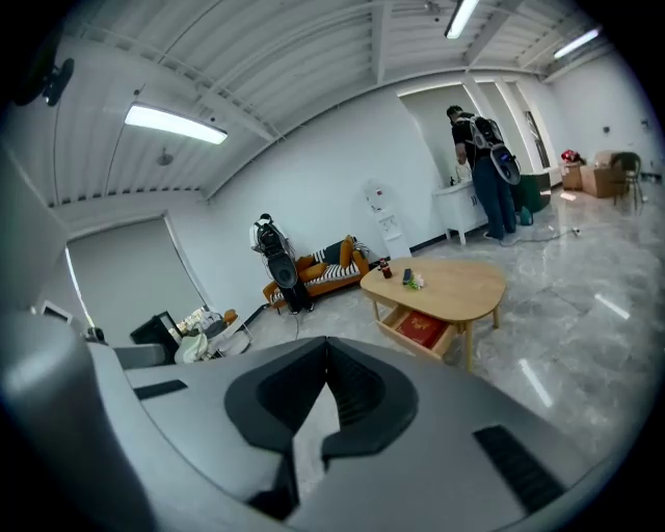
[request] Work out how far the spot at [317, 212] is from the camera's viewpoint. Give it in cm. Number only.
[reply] 258
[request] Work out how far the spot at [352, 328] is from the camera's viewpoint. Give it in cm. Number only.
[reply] 148
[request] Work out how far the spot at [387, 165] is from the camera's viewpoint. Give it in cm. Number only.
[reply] 214
